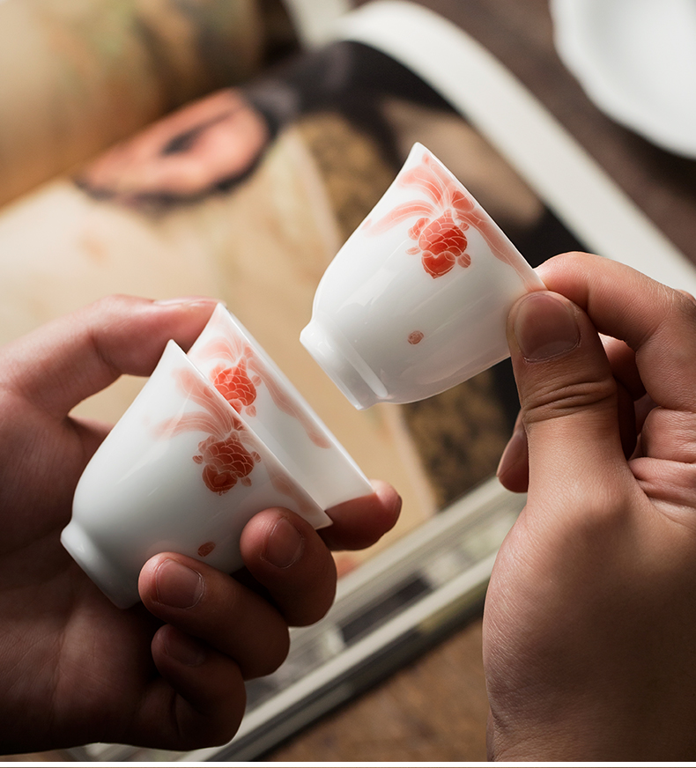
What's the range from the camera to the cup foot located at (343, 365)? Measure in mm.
approximately 234 mm

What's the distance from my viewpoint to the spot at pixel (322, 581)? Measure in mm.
approximately 264 mm

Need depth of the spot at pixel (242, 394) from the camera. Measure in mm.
approximately 236 mm

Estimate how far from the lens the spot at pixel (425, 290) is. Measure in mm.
approximately 222 mm

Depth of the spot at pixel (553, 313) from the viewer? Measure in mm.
approximately 225 mm

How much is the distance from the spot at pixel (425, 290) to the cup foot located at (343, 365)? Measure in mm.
approximately 26 mm

